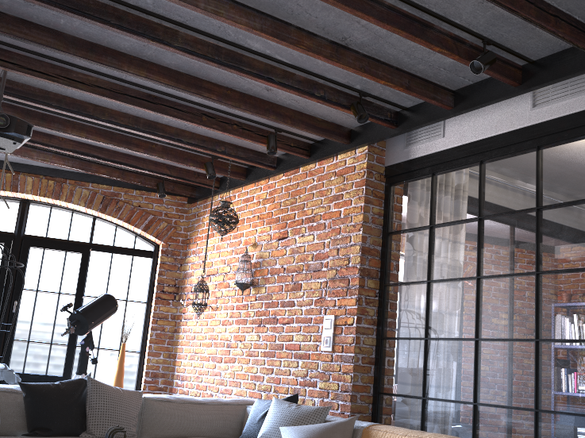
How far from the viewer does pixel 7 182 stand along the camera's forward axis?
7048 mm

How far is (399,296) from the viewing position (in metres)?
4.89

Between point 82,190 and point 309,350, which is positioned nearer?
point 309,350

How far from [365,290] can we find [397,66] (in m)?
1.62

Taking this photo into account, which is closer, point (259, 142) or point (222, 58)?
point (222, 58)

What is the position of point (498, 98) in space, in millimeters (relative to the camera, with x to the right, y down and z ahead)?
(1211, -709, 4148)

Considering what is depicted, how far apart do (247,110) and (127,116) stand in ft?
3.73

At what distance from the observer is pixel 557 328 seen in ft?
12.5

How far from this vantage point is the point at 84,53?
419cm

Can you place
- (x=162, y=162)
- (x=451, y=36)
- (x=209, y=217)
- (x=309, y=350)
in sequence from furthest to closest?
(x=162, y=162)
(x=209, y=217)
(x=309, y=350)
(x=451, y=36)

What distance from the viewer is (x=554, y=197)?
157 inches

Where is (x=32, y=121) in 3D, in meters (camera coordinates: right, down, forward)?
(-2.04, -0.76, 5.50)

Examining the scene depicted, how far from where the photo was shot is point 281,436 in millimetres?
4364

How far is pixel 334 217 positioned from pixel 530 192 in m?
1.63

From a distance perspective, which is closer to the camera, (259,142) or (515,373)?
(515,373)

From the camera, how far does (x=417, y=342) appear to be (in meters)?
4.66

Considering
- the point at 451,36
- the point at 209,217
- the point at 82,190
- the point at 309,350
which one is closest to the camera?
the point at 451,36

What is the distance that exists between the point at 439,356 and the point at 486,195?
106 cm

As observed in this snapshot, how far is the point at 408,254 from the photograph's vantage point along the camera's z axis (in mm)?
4897

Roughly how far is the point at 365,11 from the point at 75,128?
313cm

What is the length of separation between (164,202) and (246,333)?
2077 millimetres

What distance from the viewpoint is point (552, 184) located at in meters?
4.02

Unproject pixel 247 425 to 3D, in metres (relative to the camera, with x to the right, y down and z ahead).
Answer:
(-0.31, 1.41, 4.81)
